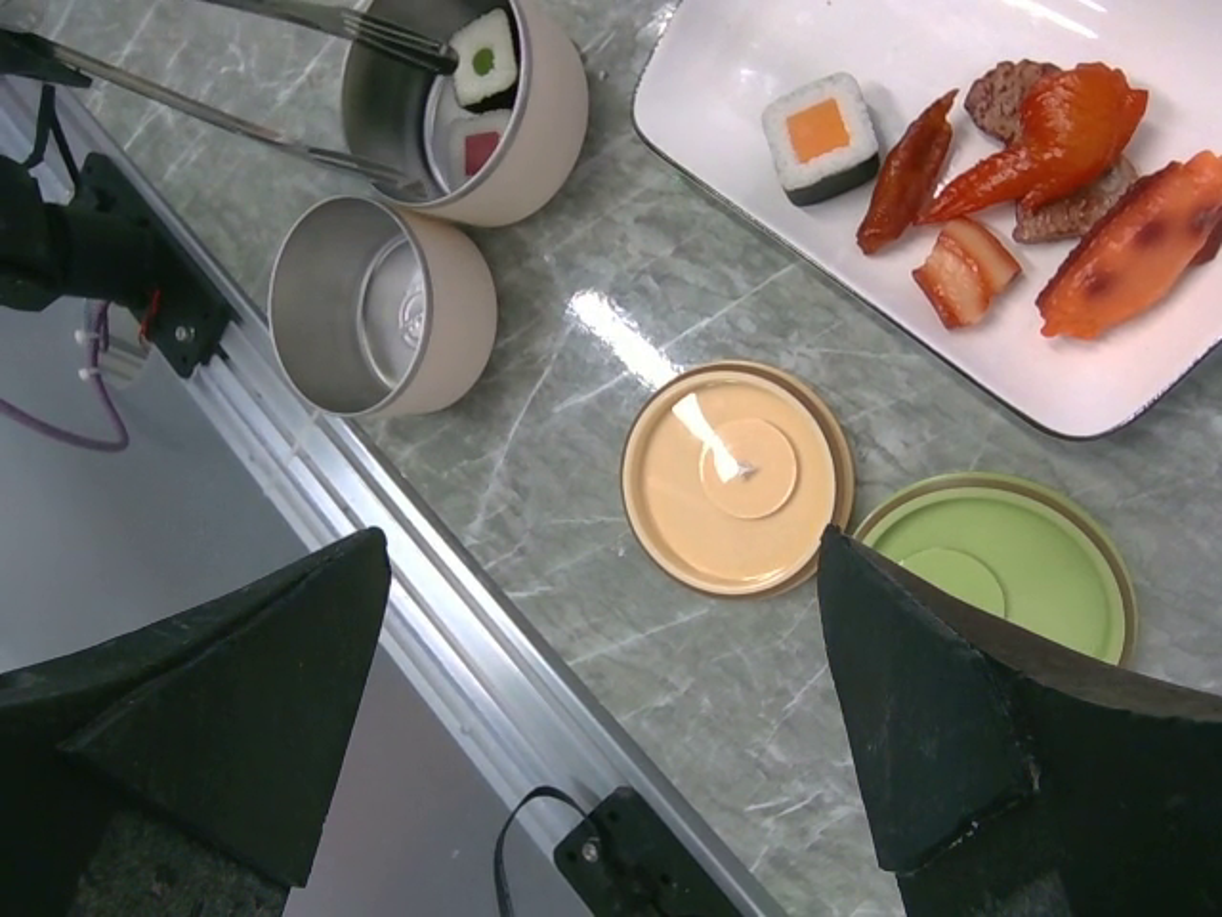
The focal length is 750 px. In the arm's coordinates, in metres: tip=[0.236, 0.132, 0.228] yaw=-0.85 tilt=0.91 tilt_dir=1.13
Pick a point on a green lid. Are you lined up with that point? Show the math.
Green lid: pixel (999, 543)
Spot straight below the gripper: (834, 470)
Offset right in the image: about 0.066 m
Offset up in the image: about -0.028 m
Image right, in the arm's axes = (cos(yaw), sin(yaw)) = (cos(-0.85), sin(-0.85)) = (0.660, -0.751)
Image up, in the arm's axes = (-sin(yaw), cos(yaw)) = (0.751, 0.660)
Move = offset right * image right + offset up * image up = 0.066 * (0.660, -0.751) + (-0.028) * (0.751, 0.660) = (0.023, -0.068) m
New position = tip + move = (0.236, 0.132) + (0.023, -0.068) = (0.259, 0.064) m
Distance to move = sqrt(0.023^2 + (-0.068)^2) = 0.072 m
Lined up (within 0.02 m)? 0.072 >= 0.02, so no
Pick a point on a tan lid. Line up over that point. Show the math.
Tan lid: pixel (736, 453)
Spot straight below the gripper: (834, 470)
Offset right in the image: about -0.046 m
Offset up in the image: about 0.006 m
Image right, in the arm's axes = (cos(yaw), sin(yaw)) = (cos(-0.85), sin(-0.85)) = (0.660, -0.751)
Image up, in the arm's axes = (-sin(yaw), cos(yaw)) = (0.751, 0.660)
Move = offset right * image right + offset up * image up = -0.046 * (0.660, -0.751) + 0.006 * (0.751, 0.660) = (-0.026, 0.039) m
New position = tip + move = (0.236, 0.132) + (-0.026, 0.039) = (0.210, 0.171) m
Distance to move = sqrt((-0.026)^2 + 0.039^2) = 0.047 m
Lined up before the move (within 0.02 m)? 0.047 >= 0.02, so no
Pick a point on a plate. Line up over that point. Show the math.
Plate: pixel (728, 56)
Spot straight below the gripper: (834, 470)
Offset right in the image: about -0.047 m
Offset up in the image: about 0.183 m
Image right, in the arm's axes = (cos(yaw), sin(yaw)) = (cos(-0.85), sin(-0.85)) = (0.660, -0.751)
Image up, in the arm's axes = (-sin(yaw), cos(yaw)) = (0.751, 0.660)
Move = offset right * image right + offset up * image up = -0.047 * (0.660, -0.751) + 0.183 * (0.751, 0.660) = (0.106, 0.156) m
New position = tip + move = (0.236, 0.132) + (0.106, 0.156) = (0.342, 0.288) m
Distance to move = sqrt(0.106^2 + 0.156^2) = 0.189 m
Lined up before the move (within 0.02 m)? 0.189 >= 0.02, so no
